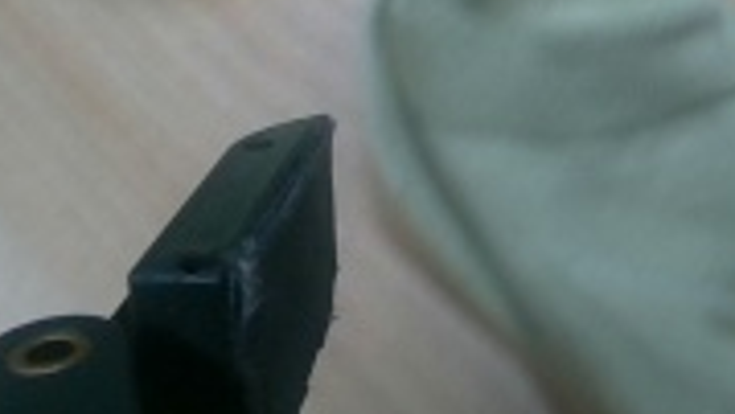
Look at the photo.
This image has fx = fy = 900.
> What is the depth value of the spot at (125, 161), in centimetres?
17
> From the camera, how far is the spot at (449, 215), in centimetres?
16
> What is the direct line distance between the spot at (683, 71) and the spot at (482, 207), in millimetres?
46
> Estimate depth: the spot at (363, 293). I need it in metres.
0.16
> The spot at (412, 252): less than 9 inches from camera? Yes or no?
Yes.
